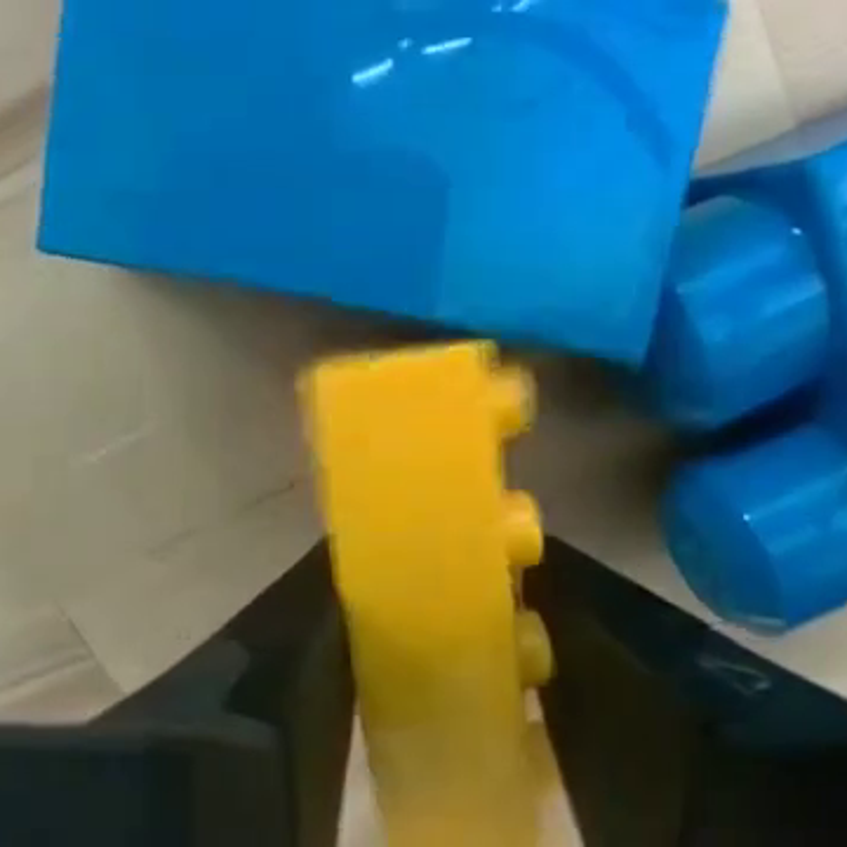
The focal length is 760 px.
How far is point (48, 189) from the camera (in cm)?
7.0
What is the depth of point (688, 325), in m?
0.086
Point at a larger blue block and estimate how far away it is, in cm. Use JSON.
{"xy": [398, 156], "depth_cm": 7.3}
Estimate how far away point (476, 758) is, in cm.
8.8
